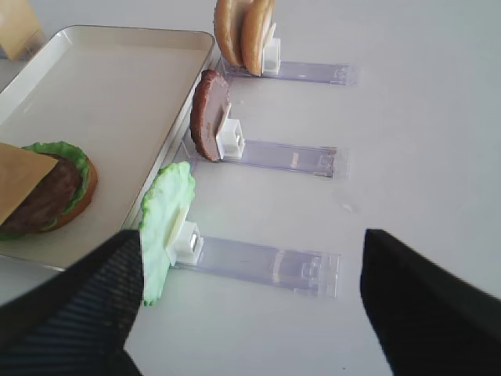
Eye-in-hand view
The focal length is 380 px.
Prompt: Would you say the patty at <210, 113> is less than 14 centimeters from the gripper's fingertips? (yes/no)
Response: no

Prompt: Operator check: the lettuce leaf at <168, 215> left or right of TCP? Tell me briefly.
Response: Left, as far as I can tell.

Prompt: Advance the TCP 8 centimeters along its approach direction: would it remain short of the lettuce leaf at <168, 215>? (yes/no)
Response: yes

